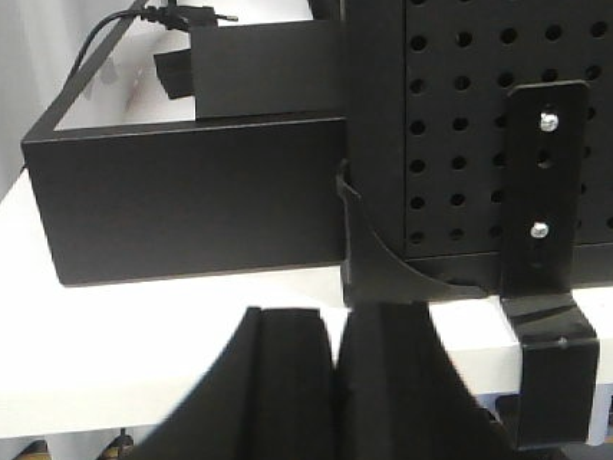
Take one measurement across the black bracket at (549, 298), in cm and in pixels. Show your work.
Actual size ≈ 14.4 cm
Opposite edges: (545, 445), (556, 83)
Size in pixels = √((556 - 545)² + (445 - 83)²) = 362 px
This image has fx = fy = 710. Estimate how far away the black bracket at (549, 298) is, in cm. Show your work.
Distance = focal length × actual size / size in pixels = 710 × 14.4 / 362 = 28.2 cm
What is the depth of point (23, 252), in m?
0.35
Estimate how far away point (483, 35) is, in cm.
24.6
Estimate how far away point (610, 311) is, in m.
0.29
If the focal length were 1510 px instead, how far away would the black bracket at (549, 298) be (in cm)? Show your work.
Distance = focal length × actual size / size in pixels = 1510 × 14.4 / 362 = 60.1 cm
